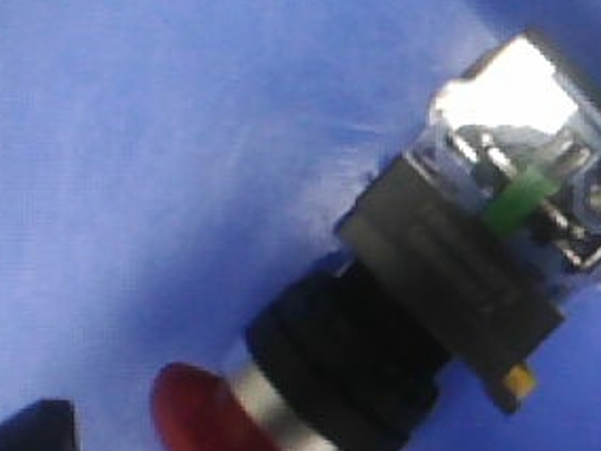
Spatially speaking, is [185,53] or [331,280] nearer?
[331,280]

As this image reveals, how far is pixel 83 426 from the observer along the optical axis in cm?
18.0

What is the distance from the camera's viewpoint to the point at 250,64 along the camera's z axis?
17.0 cm

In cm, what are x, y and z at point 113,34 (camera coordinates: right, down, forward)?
(-3.0, -3.1, 17.5)

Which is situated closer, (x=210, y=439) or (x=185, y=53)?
(x=210, y=439)

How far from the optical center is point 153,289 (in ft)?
0.578

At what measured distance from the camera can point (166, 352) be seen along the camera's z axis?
177 millimetres

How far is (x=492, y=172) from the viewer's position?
5.37 inches

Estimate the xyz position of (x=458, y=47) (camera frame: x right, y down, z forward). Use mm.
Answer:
(25, -28, 164)

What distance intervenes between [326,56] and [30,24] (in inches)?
1.91

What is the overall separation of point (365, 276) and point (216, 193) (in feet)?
0.124

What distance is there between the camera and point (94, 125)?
0.578 ft

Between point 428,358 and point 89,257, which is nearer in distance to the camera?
point 428,358

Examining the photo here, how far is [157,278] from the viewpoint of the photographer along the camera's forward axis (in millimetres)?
176

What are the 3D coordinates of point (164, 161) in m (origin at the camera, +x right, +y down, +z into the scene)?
(-0.022, -0.010, 0.174)

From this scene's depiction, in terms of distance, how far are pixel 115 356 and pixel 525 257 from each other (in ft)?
0.249

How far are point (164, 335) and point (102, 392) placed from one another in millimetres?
14

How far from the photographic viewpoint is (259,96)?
0.558ft

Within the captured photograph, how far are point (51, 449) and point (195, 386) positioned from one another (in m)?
0.051

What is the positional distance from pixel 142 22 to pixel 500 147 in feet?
0.221

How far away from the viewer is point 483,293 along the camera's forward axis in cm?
13.6
